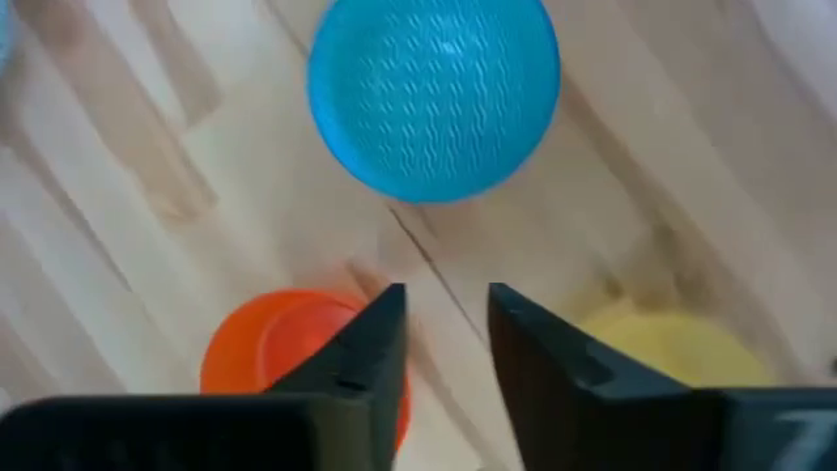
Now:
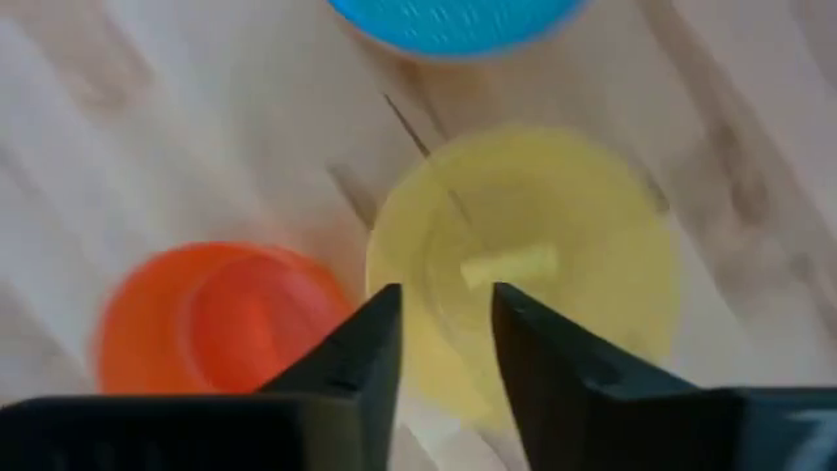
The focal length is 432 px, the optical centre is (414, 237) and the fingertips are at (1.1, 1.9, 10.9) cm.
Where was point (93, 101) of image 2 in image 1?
[172, 216]
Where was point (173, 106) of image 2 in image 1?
[232, 221]
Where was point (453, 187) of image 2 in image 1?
[447, 282]
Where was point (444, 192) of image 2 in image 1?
[442, 285]
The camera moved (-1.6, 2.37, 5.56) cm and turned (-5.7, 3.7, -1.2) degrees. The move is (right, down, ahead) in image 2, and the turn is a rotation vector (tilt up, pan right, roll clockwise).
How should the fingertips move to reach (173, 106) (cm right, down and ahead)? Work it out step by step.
Same point in image 1: (232, 221)
Lens distortion: small
With the camera's turn undone = (232, 221) rotated by (5.7, -3.7, 1.2) degrees = (197, 172)
Shift in y = 172 − 106 = 66 px
Pixels from centre = 172 − 237 = -65 px
Depth = (focal length × move down − pixels from centre × move ahead) ÷ shift = (432 × 2.37 − (-65) × 5.56) ÷ 66 = (1023.84 − (-361.4)) ÷ 66 = 1385.24 ÷ 66 = 21.0 cm
Right of the camera ≈ -11.9 cm
Down from the camera ≈ -6.4 cm
From the fingertips = (right, down, depth) − fingertips = (-11.9, -6.4, 21.0) − (1.1, 1.9, 10.9) = (-13.0, -8.3, 10.1) cm
If I closed now, would that point be between the fingertips? no
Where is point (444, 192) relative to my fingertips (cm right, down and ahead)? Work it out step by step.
Same point in image 1: (442, 285)
Lens distortion: small
With the camera's turn undone = (442, 285) rotated by (5.7, -3.7, 1.2) degrees = (413, 242)
Shift in y = 242 − 192 = 50 px
Pixels from centre = 242 − 237 = 5 px
Depth = (focal length × move down − pixels from centre × move ahead) ÷ shift = (432 × 2.37 − 5 × 5.56) ÷ 50 = (1023.84 − 27.8) ÷ 50 = 996.04 ÷ 50 = 19.9 cm
Right of the camera = (x − centre x) × depth ÷ focal length = (444 − 414) × 19.9 ÷ 432 = 1.4 cm
Down from the camera = (y − centre y) × depth ÷ focal length = (192 − 237) × 19.9 ÷ 432 = -2.1 cm
From the fingertips = (right, down, depth) − fingertips = (1.4, -2.1, 19.9) − (1.1, 1.9, 10.9) = (0.3, -4.0, 9.0) cm
If I closed now, would that point be between the fingertips? no
